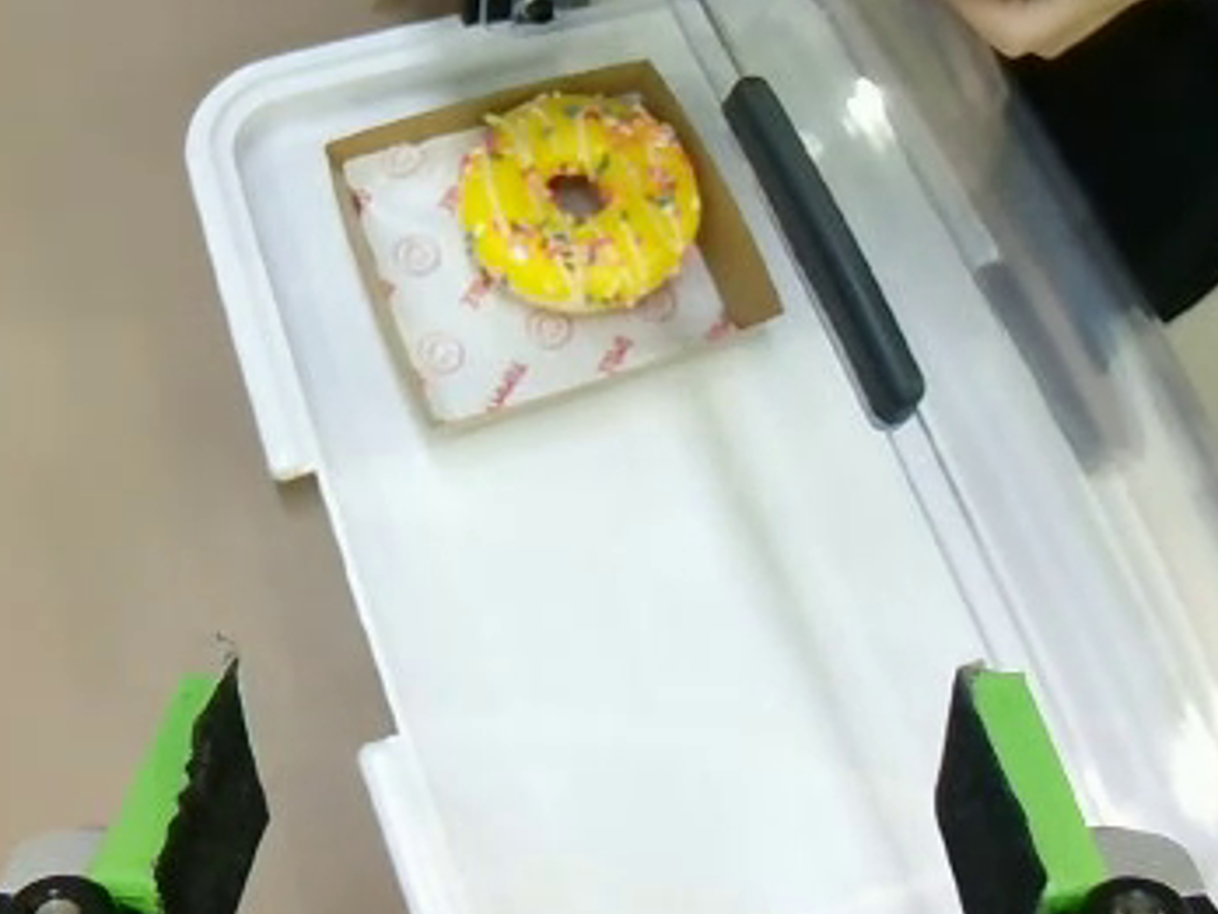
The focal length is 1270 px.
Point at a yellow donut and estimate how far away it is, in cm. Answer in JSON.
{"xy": [558, 253], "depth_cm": 48.0}
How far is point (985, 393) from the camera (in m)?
0.300
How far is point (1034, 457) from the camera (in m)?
0.296
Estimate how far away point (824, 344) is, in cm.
50.4
